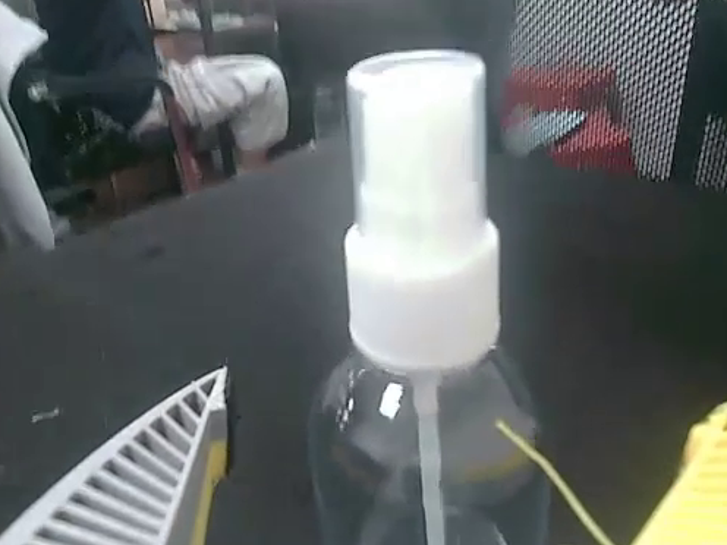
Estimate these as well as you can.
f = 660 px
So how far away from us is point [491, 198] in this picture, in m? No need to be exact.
0.44 m

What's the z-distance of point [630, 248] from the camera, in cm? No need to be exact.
37 cm

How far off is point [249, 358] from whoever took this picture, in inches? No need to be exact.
12 in

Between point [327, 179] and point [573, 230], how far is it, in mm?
183 mm

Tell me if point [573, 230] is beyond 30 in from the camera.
No

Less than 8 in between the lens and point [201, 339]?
No

